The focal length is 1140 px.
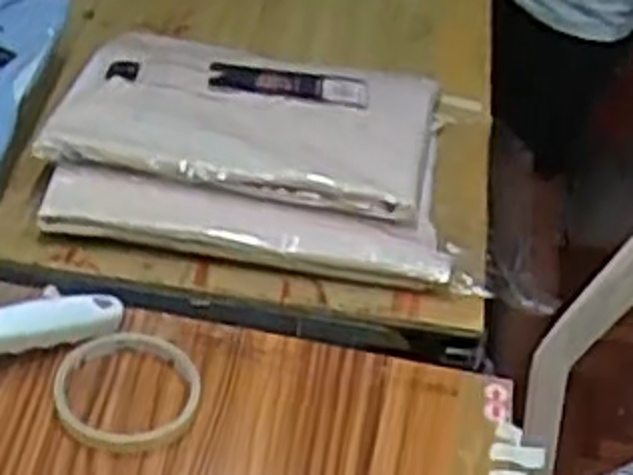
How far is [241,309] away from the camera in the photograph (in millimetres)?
740

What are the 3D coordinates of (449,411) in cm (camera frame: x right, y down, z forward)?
(8.1, 10.7, 69.8)

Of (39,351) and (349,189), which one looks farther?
(349,189)

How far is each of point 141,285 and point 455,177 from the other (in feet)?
0.854

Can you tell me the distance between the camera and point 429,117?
904 mm

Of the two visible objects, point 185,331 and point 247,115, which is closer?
point 185,331

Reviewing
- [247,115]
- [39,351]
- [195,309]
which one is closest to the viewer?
[39,351]

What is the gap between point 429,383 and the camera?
710 mm

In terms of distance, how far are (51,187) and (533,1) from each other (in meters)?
0.836

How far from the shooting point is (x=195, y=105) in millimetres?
819

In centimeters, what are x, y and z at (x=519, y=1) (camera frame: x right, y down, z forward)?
(24.2, -28.2, 139.3)

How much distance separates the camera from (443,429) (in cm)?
68.5

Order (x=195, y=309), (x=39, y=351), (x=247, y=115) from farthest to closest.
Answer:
(x=247, y=115)
(x=195, y=309)
(x=39, y=351)

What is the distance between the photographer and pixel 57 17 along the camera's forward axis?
33.51 inches

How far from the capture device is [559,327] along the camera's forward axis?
3.344 feet

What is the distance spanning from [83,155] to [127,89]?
75 mm

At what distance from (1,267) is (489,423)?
328mm

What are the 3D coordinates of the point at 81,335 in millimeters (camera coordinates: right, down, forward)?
(-145, 60, 689)

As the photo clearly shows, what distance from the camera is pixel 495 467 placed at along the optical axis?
67.6 cm

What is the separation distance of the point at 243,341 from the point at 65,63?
271 mm

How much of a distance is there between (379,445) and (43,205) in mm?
275

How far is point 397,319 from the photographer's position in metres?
0.737

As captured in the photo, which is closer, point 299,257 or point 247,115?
point 299,257
